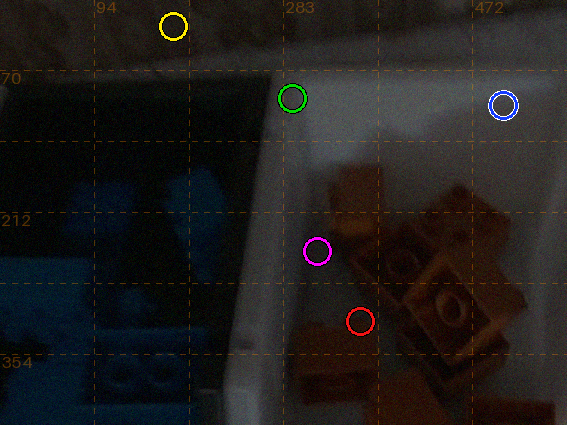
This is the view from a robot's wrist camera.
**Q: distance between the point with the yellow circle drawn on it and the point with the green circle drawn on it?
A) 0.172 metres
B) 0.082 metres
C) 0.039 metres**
A

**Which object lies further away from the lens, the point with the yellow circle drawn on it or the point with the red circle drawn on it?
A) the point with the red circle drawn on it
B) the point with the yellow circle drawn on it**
B

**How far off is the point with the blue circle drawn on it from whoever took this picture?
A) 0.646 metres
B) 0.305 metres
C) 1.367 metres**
B

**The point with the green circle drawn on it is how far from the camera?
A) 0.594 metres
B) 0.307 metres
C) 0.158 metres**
B

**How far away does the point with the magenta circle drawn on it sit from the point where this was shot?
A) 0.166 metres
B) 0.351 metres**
B

